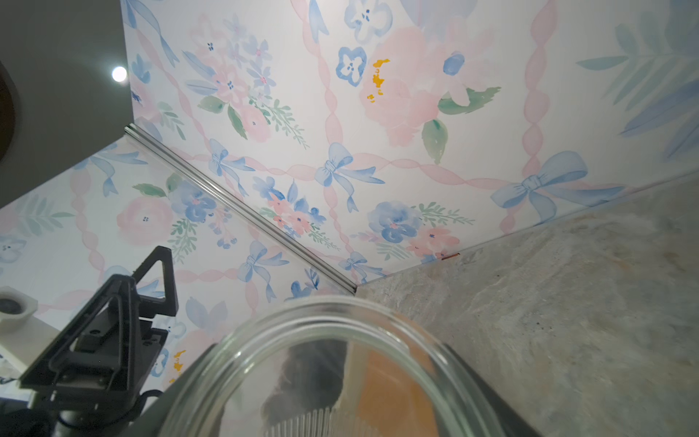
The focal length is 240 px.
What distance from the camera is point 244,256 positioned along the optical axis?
846 millimetres

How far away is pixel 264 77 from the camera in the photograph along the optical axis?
526mm

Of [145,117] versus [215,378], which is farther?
[145,117]

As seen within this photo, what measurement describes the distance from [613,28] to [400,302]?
1.995ft

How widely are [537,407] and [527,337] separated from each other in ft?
0.294

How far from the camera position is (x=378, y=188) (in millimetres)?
608

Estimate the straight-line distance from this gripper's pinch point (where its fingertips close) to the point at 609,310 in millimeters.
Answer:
438

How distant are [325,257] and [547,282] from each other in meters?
0.654

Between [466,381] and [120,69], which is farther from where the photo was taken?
[120,69]

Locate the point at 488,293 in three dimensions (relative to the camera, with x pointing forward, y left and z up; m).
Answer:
(0.483, -0.305, -0.138)

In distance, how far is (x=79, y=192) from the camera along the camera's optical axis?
0.673 m

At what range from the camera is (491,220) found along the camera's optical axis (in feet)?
1.763

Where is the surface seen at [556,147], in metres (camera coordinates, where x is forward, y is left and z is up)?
(0.402, -0.366, 0.109)

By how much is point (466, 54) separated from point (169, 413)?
480 mm

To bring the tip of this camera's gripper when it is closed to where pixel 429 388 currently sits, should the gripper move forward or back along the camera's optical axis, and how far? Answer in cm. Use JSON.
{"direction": "back", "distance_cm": 1.7}

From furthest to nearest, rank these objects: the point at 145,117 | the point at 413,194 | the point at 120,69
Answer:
the point at 145,117 → the point at 120,69 → the point at 413,194

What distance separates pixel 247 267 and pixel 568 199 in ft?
2.765

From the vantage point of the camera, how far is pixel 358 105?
0.486 metres

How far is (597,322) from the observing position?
1.077ft

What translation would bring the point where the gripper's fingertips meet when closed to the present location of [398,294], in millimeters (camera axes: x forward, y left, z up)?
(628, -188, -158)

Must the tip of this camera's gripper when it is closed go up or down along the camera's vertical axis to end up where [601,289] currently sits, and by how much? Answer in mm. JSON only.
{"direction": "down", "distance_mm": 42}

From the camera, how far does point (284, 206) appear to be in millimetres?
810

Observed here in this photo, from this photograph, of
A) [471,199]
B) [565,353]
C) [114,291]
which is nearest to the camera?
[114,291]

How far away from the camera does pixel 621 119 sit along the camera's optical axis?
0.348 m

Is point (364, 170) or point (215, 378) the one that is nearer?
point (215, 378)

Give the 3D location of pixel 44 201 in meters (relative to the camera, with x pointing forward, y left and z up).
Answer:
(0.626, 0.742, 0.042)

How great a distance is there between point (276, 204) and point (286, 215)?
50 mm
